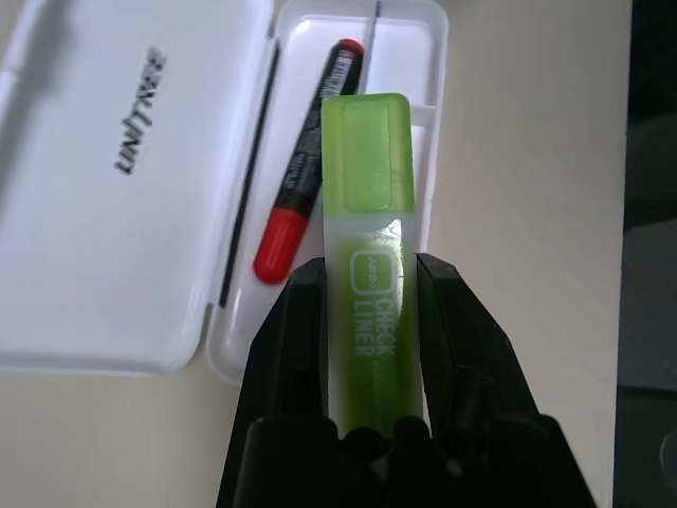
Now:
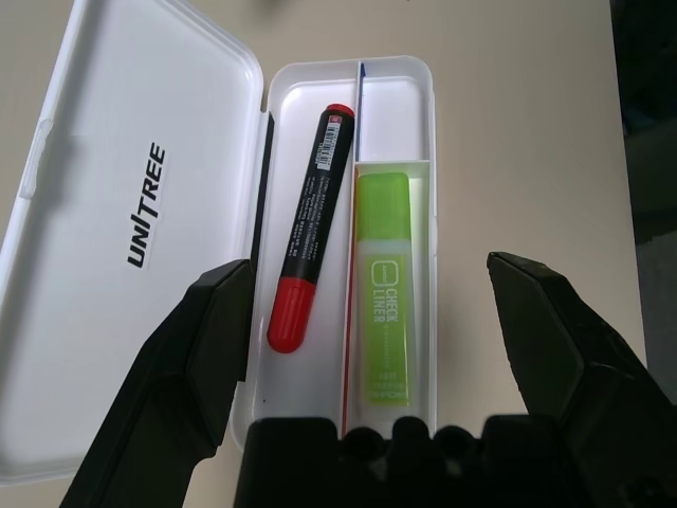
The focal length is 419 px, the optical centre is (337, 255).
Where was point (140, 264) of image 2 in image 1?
[128, 171]
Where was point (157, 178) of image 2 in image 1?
[153, 85]
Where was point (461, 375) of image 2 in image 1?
hidden
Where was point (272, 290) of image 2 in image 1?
[263, 218]
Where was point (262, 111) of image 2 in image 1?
[269, 37]
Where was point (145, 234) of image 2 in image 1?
[136, 141]
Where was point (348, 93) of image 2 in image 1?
[360, 31]
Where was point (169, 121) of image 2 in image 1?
[172, 26]
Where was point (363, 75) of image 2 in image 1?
[377, 15]
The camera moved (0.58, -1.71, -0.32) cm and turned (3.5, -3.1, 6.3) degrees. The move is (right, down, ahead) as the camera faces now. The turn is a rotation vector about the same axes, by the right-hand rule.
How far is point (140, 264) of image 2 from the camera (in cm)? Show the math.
Match in image 1: (128, 171)
Lens distortion: small
Without the rotation = (128, 171) rotated by (-3.5, 3.1, -6.3) degrees = (151, 220)
Shift in y = 220 − 264 = -44 px
Pixels from centre = 220 − 255 = -35 px
Depth = (focal length × move down − pixels from centre × move ahead) ÷ shift = (419 × (-1.71) − (-35) × (-0.32)) ÷ (-44) = (-716.49 − 11.2) ÷ (-44) = -727.69 ÷ (-44) = 16.5 cm
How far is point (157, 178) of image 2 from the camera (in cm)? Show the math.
Match in image 1: (153, 85)
Lens distortion: small
Without the rotation = (153, 85) rotated by (-3.5, 3.1, -6.3) degrees = (168, 136)
Shift in y = 136 − 178 = -42 px
Pixels from centre = 136 − 255 = -119 px
Depth = (focal length × move down − pixels from centre × move ahead) ÷ shift = (419 × (-1.71) − (-119) × (-0.32)) ÷ (-42) = (-716.49 − 38.08) ÷ (-42) = -754.57 ÷ (-42) = 18.0 cm
